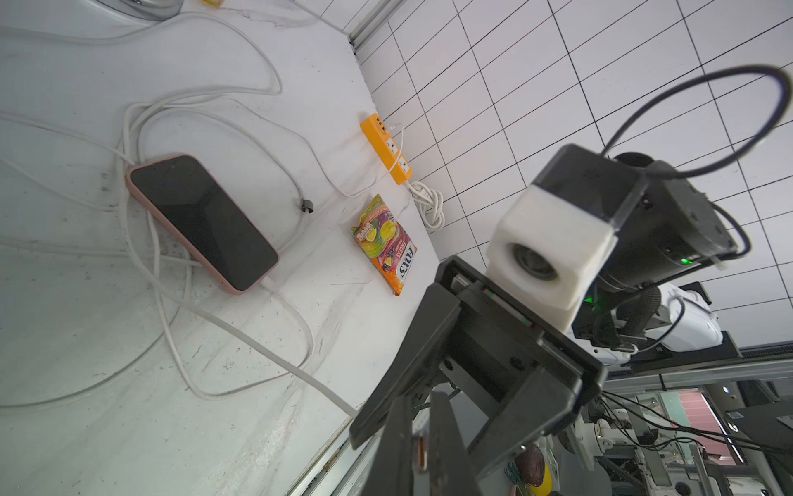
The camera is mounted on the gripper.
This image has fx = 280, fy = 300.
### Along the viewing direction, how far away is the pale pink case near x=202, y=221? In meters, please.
Roughly 0.296 meters.

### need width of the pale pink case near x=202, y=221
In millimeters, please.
About 71 millimeters.

